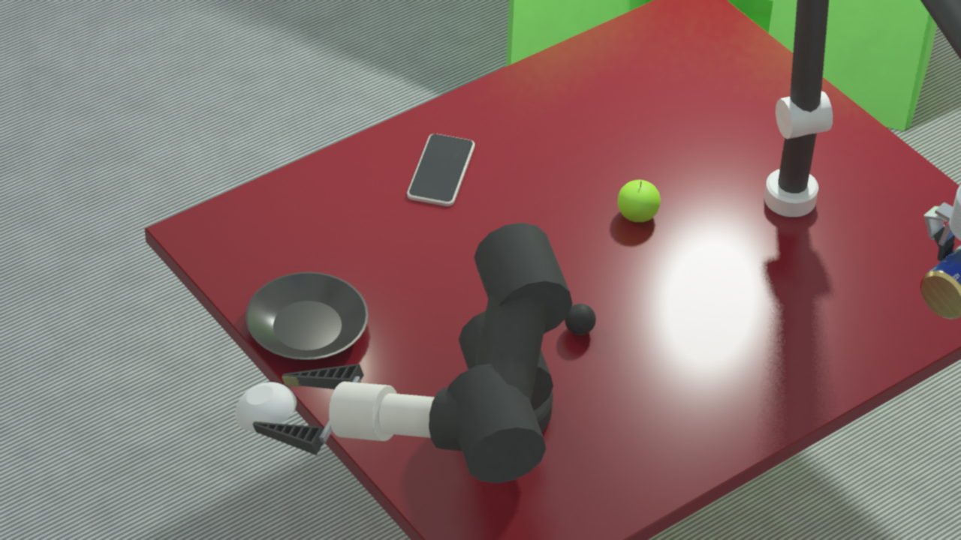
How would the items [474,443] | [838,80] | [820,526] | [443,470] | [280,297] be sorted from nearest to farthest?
[474,443] → [443,470] → [280,297] → [820,526] → [838,80]

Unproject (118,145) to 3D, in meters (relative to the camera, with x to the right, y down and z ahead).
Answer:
(-0.671, -0.231, 4.380)

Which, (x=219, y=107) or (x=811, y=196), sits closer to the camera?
(x=811, y=196)

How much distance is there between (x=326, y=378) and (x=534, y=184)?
22.98 inches

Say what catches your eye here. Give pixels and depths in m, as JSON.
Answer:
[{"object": "bowl", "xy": [265, 405], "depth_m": 2.959}, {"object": "ball", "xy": [580, 319], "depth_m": 3.177}]

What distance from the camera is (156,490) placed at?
379.5 cm

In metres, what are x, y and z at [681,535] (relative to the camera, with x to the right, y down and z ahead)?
(0.319, 0.423, 3.760)

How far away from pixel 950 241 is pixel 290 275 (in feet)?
2.97

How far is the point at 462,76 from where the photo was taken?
4550 mm

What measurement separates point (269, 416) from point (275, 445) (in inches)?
36.40

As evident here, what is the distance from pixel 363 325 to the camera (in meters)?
3.17

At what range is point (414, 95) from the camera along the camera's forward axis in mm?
4505

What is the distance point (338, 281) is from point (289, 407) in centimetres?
31.3

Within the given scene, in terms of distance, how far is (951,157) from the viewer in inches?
174.16

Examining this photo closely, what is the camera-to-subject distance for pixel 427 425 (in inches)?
112.25

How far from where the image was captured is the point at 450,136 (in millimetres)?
3475

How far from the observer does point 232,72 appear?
14.887ft

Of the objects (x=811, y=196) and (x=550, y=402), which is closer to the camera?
(x=550, y=402)
